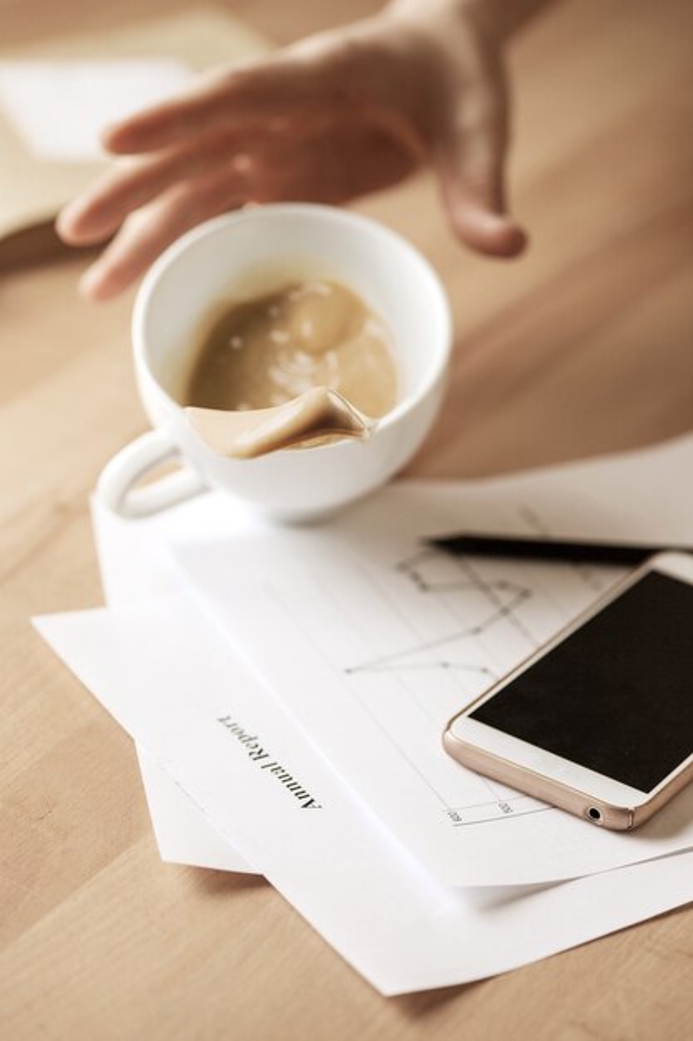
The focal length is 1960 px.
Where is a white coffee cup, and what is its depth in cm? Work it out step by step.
Location: (266, 270)
Opposite edges: (107, 503), (412, 246)
Span in pixels = √((412 - 107)² + (503 - 246)²) = 399 px
Actual span ≈ 11.5 cm
Distance = focal length × actual span / span in pixels = 1960 × 11.5 / 399 = 56.5 cm
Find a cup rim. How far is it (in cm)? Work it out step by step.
Location: (324, 217)
Opposite edges: (155, 260), (451, 316)
Span in pixels = √((451 - 155)² + (316 - 260)²) = 301 px
Actual span ≈ 8.8 cm
Distance = focal length × actual span / span in pixels = 1960 × 8.8 / 301 = 57.3 cm
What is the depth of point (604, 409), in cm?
63.7
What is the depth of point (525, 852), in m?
0.498
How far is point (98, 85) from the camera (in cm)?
72.5
